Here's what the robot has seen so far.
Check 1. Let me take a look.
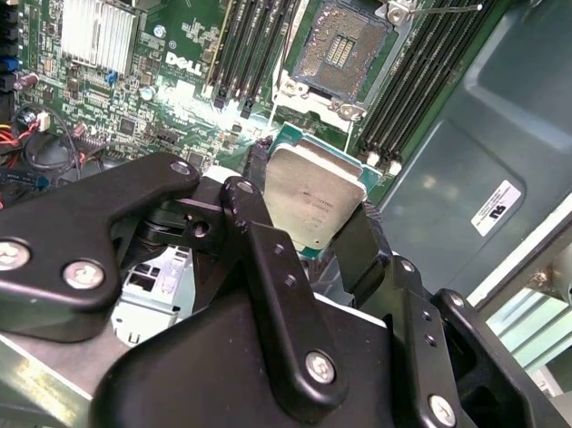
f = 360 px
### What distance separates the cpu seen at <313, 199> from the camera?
15.5 cm

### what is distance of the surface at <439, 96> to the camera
26.9 cm

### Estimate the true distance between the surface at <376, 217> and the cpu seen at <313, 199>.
2.7 cm

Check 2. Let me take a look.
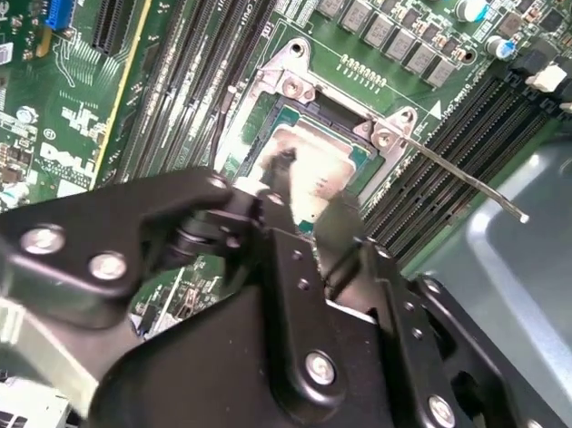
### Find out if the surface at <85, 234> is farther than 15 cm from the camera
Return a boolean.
false

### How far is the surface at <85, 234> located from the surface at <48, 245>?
0.7 cm

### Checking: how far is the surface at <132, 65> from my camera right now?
11.8 cm

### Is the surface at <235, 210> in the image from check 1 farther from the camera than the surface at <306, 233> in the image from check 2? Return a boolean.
false

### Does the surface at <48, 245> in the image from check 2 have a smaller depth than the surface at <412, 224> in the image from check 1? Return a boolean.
true

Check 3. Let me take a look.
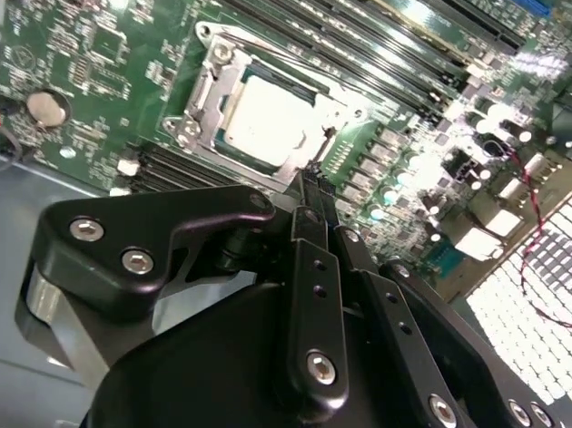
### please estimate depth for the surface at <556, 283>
18.5 cm

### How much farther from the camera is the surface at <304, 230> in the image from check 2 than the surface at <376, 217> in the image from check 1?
3.8 cm

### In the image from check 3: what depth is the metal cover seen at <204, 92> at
19.6 cm

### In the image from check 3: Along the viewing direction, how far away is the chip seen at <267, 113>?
19.9 cm

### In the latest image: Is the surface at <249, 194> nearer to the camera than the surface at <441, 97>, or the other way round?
the surface at <249, 194>

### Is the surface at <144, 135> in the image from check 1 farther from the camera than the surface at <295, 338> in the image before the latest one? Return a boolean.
true

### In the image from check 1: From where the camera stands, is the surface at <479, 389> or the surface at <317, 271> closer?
the surface at <479, 389>

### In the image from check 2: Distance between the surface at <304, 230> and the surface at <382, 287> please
8.6 cm

